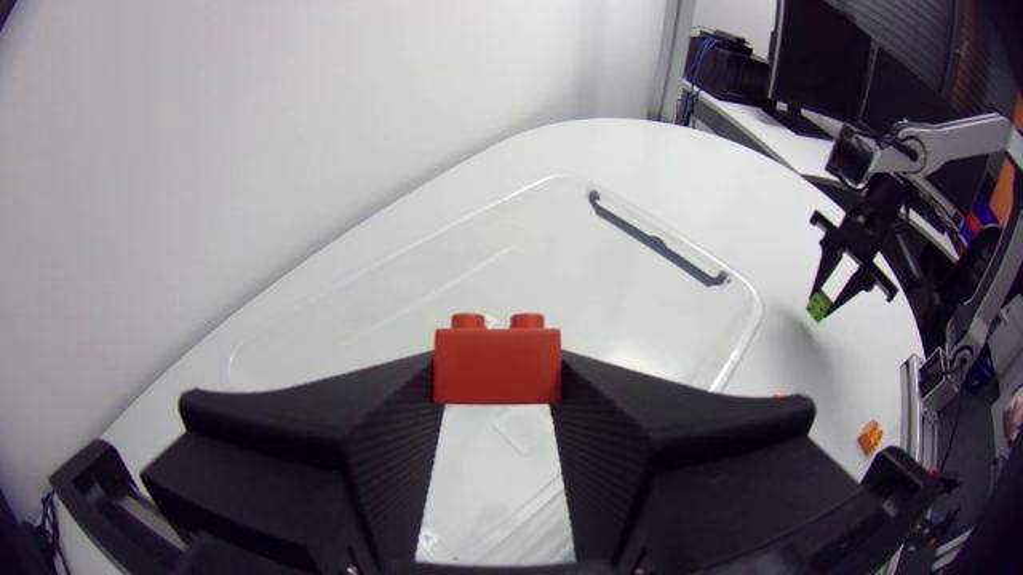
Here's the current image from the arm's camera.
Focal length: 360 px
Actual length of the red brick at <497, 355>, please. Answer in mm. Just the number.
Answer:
33
